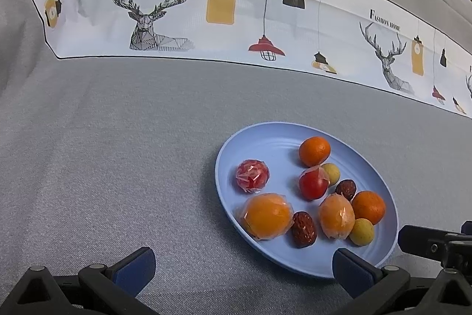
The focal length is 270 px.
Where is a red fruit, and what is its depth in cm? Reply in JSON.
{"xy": [313, 181], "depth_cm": 27.2}
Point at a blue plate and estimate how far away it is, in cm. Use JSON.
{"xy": [273, 143], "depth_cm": 32.3}
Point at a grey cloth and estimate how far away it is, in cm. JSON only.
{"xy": [89, 159], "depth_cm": 25.2}
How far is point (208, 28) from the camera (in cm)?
50.0
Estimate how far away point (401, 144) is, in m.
0.434
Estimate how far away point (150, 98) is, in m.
0.349
